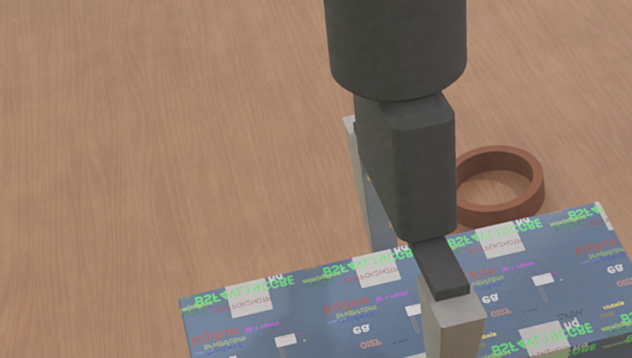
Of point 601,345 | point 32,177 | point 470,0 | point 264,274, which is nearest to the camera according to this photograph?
point 601,345

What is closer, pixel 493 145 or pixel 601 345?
pixel 601 345

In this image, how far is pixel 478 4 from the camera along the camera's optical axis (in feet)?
4.341

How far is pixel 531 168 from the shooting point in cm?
105.2

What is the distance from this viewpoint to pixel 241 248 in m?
1.084

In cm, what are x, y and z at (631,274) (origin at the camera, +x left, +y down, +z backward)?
(-14.5, 4.4, -52.0)

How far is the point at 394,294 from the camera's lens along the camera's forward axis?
1.699ft

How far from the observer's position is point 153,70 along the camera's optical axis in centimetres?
136.0

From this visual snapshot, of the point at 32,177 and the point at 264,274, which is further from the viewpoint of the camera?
the point at 32,177

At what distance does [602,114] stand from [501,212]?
0.609 feet

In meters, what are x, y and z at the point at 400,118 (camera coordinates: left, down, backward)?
(-0.031, -0.022, -0.419)

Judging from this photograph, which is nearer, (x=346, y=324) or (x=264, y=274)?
(x=346, y=324)

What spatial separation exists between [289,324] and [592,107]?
70.4 centimetres

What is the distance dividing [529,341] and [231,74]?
862mm

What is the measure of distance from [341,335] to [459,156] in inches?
23.60

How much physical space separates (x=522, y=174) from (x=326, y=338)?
611 mm

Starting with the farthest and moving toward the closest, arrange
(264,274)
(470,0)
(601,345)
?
(470,0)
(264,274)
(601,345)

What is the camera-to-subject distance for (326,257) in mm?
1050

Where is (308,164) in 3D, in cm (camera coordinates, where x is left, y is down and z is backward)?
(0.7, -1.5, -116.1)

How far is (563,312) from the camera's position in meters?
0.509

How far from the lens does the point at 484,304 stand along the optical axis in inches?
20.18

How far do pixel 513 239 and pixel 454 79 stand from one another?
5.24 inches

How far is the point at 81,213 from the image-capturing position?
3.861 feet
